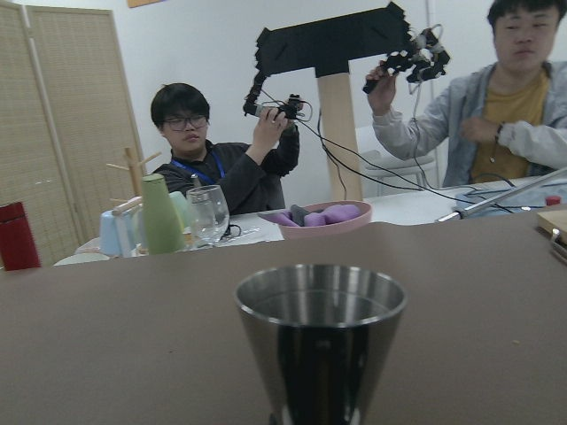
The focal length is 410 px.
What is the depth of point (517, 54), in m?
1.036
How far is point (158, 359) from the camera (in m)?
0.443
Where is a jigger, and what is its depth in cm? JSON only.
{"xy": [325, 354], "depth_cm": 14.4}
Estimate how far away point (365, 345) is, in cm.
14.5
